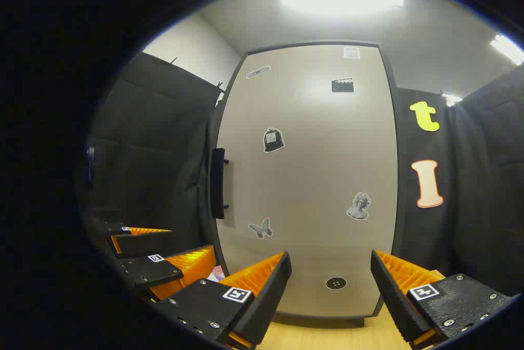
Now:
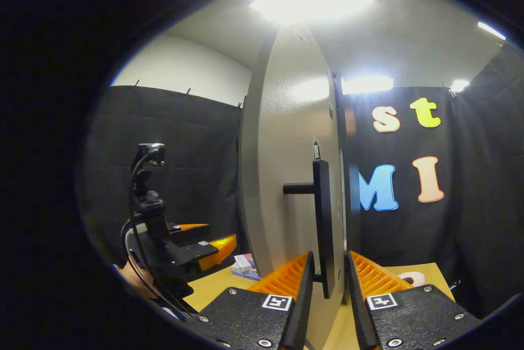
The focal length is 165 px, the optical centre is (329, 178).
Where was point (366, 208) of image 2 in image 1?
hidden
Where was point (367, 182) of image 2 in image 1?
hidden
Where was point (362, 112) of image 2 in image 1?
hidden
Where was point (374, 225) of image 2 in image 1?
hidden
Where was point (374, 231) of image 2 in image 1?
hidden
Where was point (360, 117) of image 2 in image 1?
hidden
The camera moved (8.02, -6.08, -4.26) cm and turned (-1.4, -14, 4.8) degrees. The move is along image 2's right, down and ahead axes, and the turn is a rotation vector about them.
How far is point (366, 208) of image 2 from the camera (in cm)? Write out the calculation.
Same point in image 1: hidden, so can't triangulate
Depth by eye ≈ 89.1 cm
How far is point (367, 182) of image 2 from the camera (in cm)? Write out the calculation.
Same point in image 1: hidden, so can't triangulate
Depth by eye ≈ 92.7 cm
